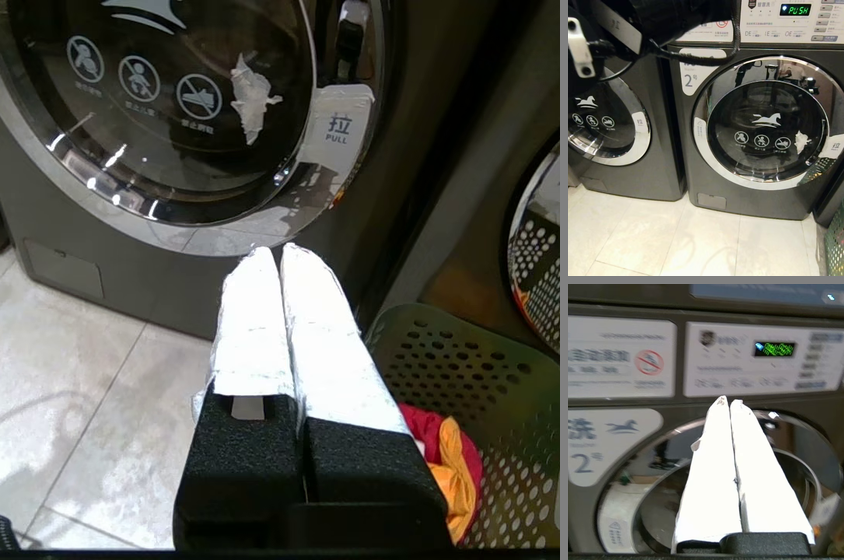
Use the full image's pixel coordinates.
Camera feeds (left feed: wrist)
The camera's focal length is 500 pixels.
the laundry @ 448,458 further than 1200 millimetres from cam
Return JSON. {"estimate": false}
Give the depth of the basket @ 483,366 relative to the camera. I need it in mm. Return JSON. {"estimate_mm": 807}
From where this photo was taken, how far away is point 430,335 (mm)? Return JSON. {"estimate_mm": 810}
